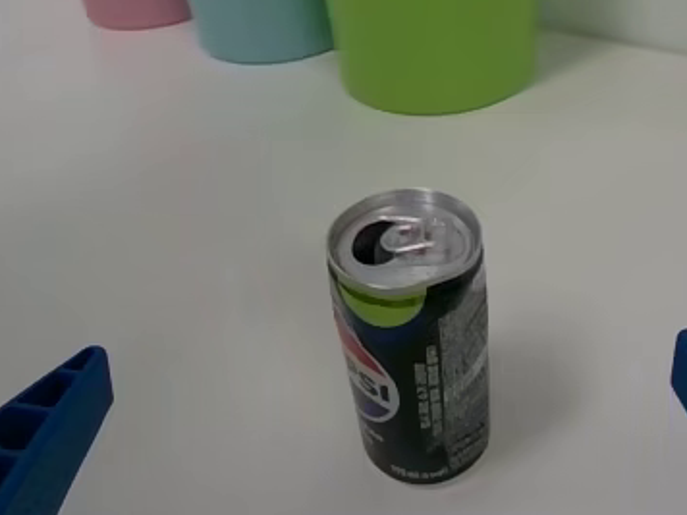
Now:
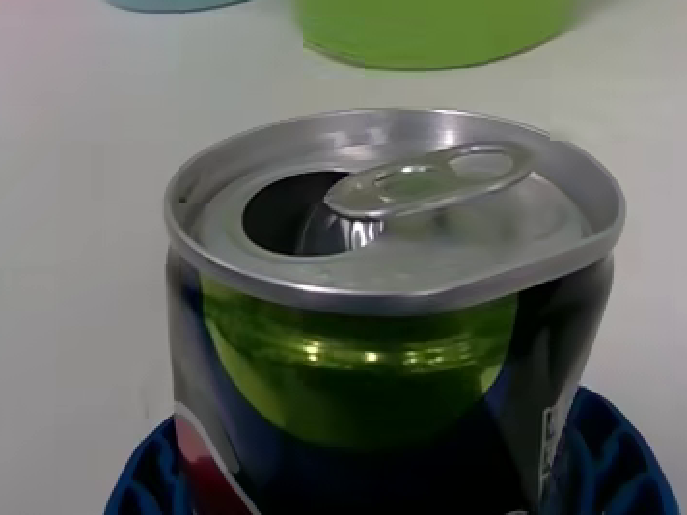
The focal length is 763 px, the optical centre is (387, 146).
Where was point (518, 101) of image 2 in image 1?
[482, 138]
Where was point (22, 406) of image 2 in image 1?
[186, 298]
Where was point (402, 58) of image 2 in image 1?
[410, 106]
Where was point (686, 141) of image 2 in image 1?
[581, 168]
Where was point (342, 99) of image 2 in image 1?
[369, 132]
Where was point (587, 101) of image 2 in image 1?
[526, 139]
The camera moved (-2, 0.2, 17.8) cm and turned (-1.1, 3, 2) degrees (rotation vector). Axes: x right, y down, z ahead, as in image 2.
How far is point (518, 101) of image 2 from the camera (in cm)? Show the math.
Match in image 1: (482, 138)
Lens distortion: small
With the camera's turn undone = (482, 138) rotated by (1.1, -3, -2) degrees = (441, 121)
Parallax in x = 441 - 518 = -77 px
Pixels from centre = 441 - 387 = 54 px
Depth = (focal length · move right - pixels from centre · move ahead) / parallax = (763 · (-2) - 54 · 17.8) / (-77) = (-1526 - 961.2) / (-77) = -2487.2 / (-77) = 32.3 cm
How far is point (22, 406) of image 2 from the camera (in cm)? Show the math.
Match in image 1: (186, 298)
Lens distortion: small
With the camera's turn undone = (186, 298) rotated by (1.1, -3, -2) degrees = (149, 293)
Parallax in x = 149 - 22 = 127 px
Pixels from centre = 149 - 387 = -238 px
Depth = (focal length · move right - pixels from centre · move ahead) / parallax = (763 · (-2) - (-238) · 17.8) / 127 = (-1526 - (-4236.4)) / 127 = 2710.4 / 127 = 21.3 cm
